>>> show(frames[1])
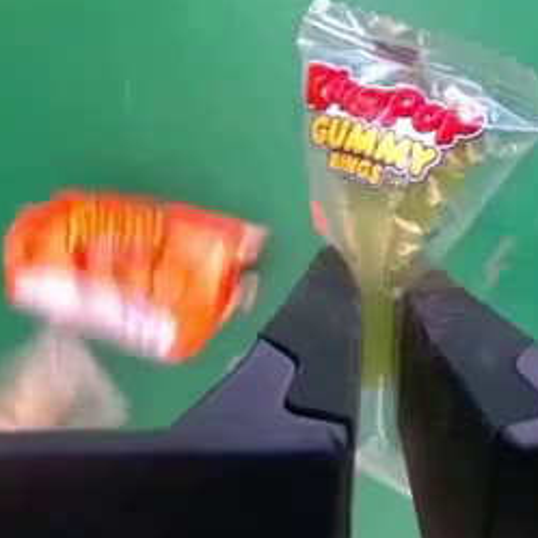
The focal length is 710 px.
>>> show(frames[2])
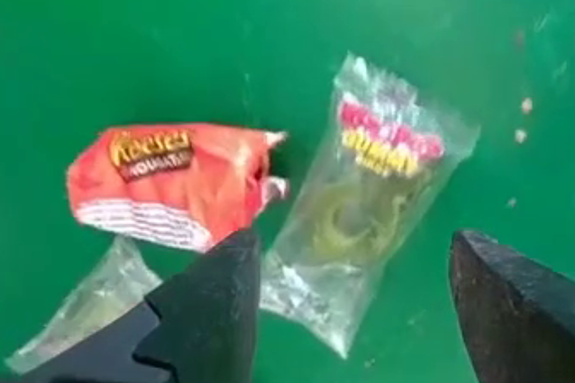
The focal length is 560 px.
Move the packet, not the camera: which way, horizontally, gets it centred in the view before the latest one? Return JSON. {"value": "left"}
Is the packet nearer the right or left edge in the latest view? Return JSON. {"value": "right"}
